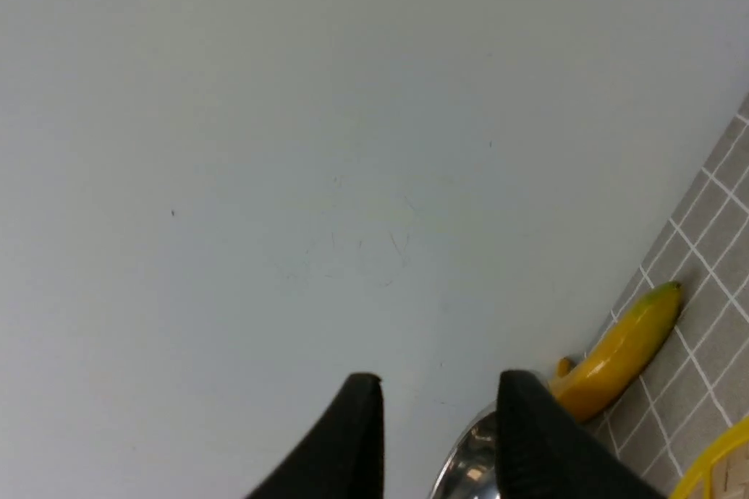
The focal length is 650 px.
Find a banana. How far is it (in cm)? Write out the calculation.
Pixel: (614, 361)
Edges: (609, 330), (641, 371)
Span in the image = √((641 − 609)² + (371 − 330)²) = 52 px
Real span ≈ 3.8 cm
Distance = focal length × real span / span in the image = 650 × 3.8 / 52 = 47.5 cm
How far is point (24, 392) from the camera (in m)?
0.66
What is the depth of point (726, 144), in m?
0.53
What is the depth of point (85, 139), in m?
0.56
